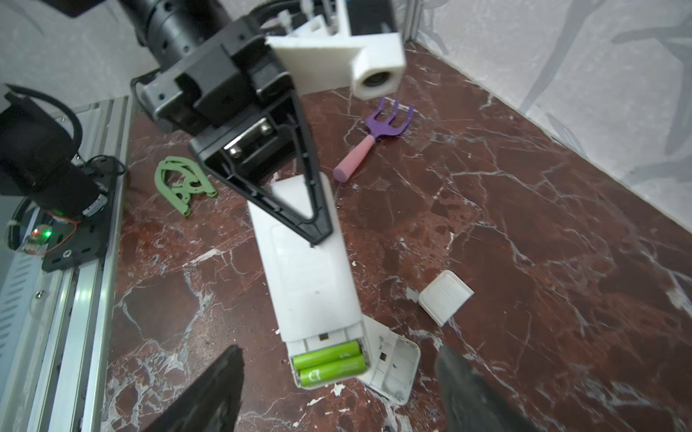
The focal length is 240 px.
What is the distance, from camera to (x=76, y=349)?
0.270 metres

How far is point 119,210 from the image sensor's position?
37.6cm

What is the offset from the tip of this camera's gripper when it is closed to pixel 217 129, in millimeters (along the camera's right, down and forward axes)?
(-64, -96, 38)

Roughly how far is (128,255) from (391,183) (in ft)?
1.264

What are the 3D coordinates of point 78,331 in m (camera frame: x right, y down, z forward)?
(-0.298, 0.123, 0.280)

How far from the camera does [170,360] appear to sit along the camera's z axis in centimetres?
26.1

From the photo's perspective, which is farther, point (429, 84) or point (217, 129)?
point (429, 84)

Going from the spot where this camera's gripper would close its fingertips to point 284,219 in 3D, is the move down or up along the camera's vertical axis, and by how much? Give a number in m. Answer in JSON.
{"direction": "up", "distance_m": 0.050}

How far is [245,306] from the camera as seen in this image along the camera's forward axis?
0.288 metres

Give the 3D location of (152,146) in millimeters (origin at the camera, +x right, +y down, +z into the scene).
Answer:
(-346, -126, 458)

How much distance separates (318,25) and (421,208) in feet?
0.864

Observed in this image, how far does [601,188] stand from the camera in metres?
0.360

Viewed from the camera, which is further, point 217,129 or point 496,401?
point 217,129

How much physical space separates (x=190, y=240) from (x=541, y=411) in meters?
0.434

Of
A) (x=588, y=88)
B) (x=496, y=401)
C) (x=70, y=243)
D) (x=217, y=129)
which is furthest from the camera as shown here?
(x=588, y=88)

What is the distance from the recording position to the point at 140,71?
53.6 cm

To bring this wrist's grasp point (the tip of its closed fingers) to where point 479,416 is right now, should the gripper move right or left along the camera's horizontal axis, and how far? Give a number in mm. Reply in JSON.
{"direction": "right", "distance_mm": 39}

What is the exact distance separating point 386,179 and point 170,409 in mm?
362

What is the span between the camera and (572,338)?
25.6cm

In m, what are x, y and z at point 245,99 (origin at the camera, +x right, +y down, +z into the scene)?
(-0.048, -0.058, 0.129)

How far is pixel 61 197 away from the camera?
32.1 cm

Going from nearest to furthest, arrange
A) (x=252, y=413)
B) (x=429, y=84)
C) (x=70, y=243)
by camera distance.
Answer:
(x=252, y=413)
(x=70, y=243)
(x=429, y=84)

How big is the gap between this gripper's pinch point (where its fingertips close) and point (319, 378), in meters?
0.070

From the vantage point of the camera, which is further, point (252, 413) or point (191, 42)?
point (252, 413)

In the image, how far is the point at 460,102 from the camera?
0.494 m

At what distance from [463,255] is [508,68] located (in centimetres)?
42.3
